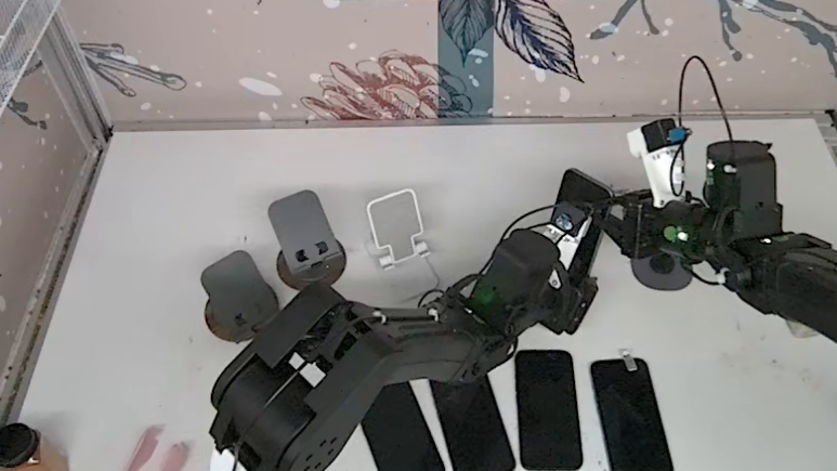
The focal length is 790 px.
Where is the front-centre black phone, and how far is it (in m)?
(626, 398), 0.943 m
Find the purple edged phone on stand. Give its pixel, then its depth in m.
(476, 443), 0.896 m
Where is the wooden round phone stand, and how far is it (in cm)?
(310, 252), 101.1 cm
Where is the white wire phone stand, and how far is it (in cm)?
(395, 221), 99.7 cm
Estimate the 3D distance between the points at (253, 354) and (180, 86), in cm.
75.6
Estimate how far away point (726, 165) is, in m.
0.756
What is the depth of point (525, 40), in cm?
118.8
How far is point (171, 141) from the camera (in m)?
1.254
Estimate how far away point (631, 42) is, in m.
1.181
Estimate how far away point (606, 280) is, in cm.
104.7
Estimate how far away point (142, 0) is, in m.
1.110
